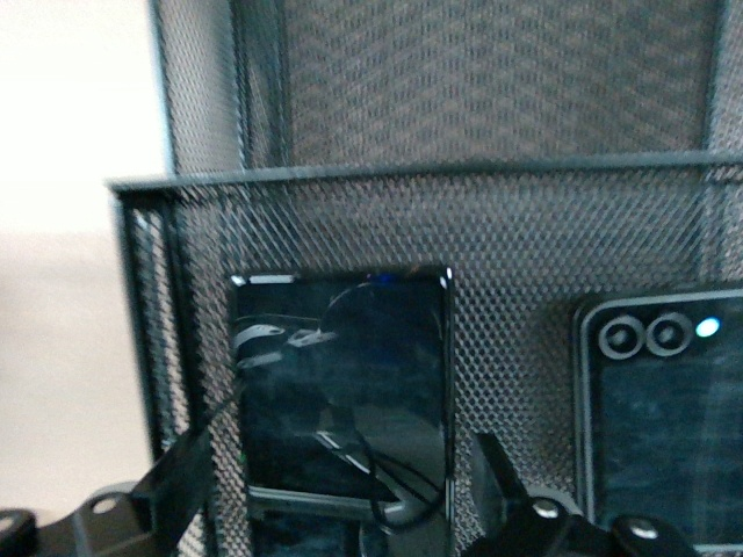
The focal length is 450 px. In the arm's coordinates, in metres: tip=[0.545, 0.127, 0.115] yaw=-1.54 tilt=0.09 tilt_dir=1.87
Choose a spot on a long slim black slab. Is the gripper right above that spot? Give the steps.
Long slim black slab: at (339, 383)
Going straight down, the gripper lands at: (344, 443)
Offset right in the image ≈ 0.000 m
Offset up in the image ≈ 0.025 m
Image right, in the arm's axes = (cos(yaw), sin(yaw)) = (cos(-1.54), sin(-1.54)) = (0.031, -1.000)
Image up, in the arm's axes = (-sin(yaw), cos(yaw)) = (1.000, 0.031)
Move = offset right × image right + offset up × image up = 0.000 × (0.031, -1.000) + 0.025 × (1.000, 0.031) = (0.025, 0.001) m
New position = tip + move = (0.545, 0.127) + (0.025, 0.001) = (0.570, 0.128) m
Distance to move = √(0.025² + 0.001²) = 0.025 m
Lined up (within 0.02 m)? 0.025 ≥ 0.02, so no
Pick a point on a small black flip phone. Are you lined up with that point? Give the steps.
Small black flip phone: at (664, 406)
Going straight down, the gripper lands at: (344, 443)
Offset right in the image ≈ 0.101 m
Offset up in the image ≈ 0.024 m
Image right, in the arm's axes = (cos(yaw), sin(yaw)) = (cos(-1.54), sin(-1.54)) = (0.031, -1.000)
Image up, in the arm's axes = (-sin(yaw), cos(yaw)) = (1.000, 0.031)
Move = offset right × image right + offset up × image up = 0.101 × (0.031, -1.000) + 0.024 × (1.000, 0.031) = (0.027, -0.100) m
New position = tip + move = (0.545, 0.127) + (0.027, -0.100) = (0.572, 0.027) m
Distance to move = √(0.027² + (-0.100)²) = 0.104 m
Lined up (within 0.02 m)? 0.104 ≥ 0.02, so no
